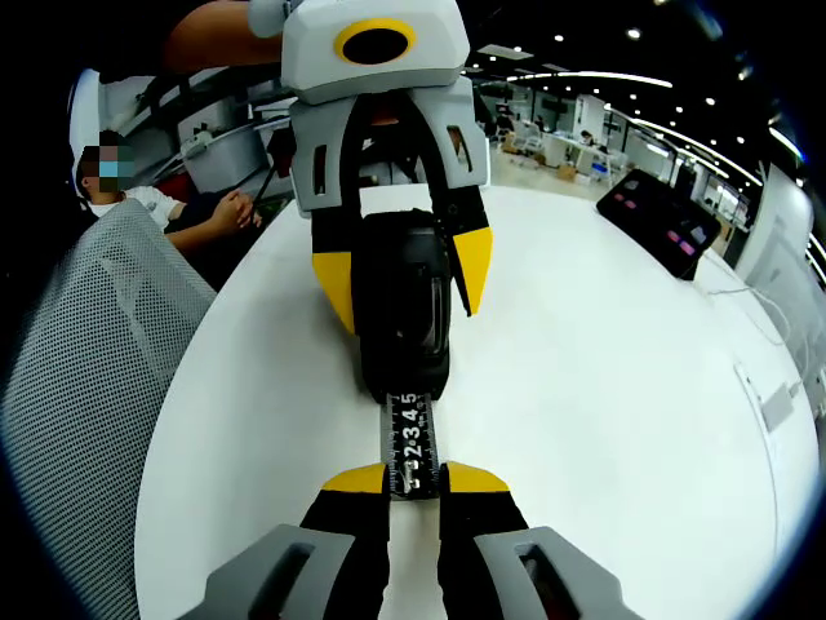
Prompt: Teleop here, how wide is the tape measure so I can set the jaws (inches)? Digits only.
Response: 1.0

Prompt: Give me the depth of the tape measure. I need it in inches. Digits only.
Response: 4.7

